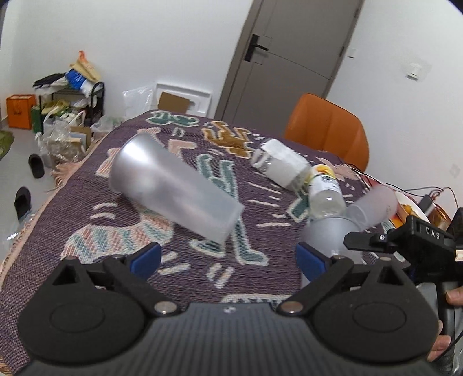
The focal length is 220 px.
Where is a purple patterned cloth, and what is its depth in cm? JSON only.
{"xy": [89, 222], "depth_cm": 21.0}
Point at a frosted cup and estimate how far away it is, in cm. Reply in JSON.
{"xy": [148, 174], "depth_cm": 22.2}
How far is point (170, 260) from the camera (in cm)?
21.0
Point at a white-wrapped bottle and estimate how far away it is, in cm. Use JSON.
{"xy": [325, 195], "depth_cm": 31.6}
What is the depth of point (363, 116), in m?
1.201
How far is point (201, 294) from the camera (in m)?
0.195
